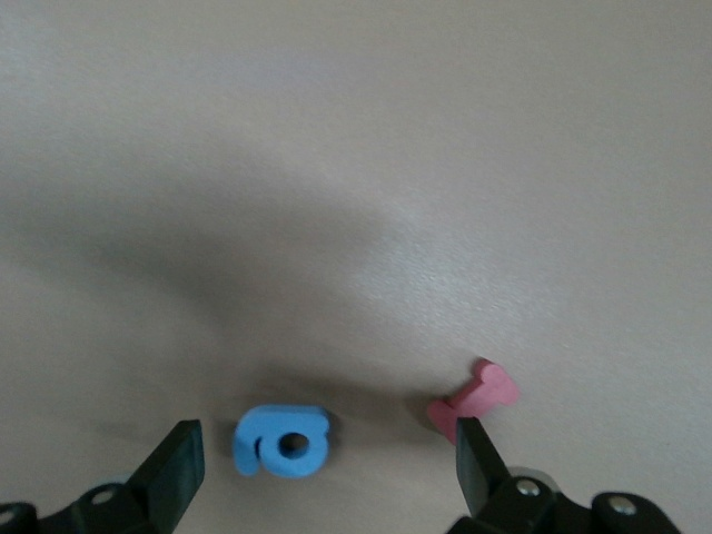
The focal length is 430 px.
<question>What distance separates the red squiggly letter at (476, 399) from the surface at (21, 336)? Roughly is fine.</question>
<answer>16cm</answer>
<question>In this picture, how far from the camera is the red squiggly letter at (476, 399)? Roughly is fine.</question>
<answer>16cm</answer>
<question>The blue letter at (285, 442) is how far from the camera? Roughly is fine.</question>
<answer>16cm</answer>
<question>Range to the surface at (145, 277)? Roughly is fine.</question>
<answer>15cm</answer>
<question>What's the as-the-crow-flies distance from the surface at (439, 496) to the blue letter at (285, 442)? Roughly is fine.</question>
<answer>6cm</answer>
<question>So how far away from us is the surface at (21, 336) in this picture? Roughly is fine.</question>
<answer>15cm</answer>
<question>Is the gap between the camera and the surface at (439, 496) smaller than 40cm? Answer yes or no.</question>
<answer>Yes</answer>
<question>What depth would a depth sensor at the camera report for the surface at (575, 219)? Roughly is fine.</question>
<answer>16cm</answer>
